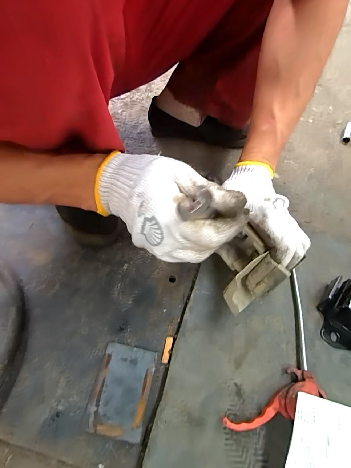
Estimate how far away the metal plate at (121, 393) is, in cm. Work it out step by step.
Edges: (131, 346), (109, 437)
Real size ≈ 12.1 cm
Size in the image = √((131 − 109)² + (437 − 346)²) = 94 px
Focal length ≈ 230 px
Distance from the camera = focal length × real size ÷ size in the image = 230 × 12.1 ÷ 94 = 29.6 cm
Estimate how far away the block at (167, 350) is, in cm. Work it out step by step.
Edges: (170, 335), (164, 365)
Real size ≈ 4.2 cm
Size in the image = √((170 − 164)² + (365 − 335)²) = 31 px
Distance from the camera = focal length × real size ÷ size in the image = 230 × 4.2 ÷ 31 = 31.2 cm
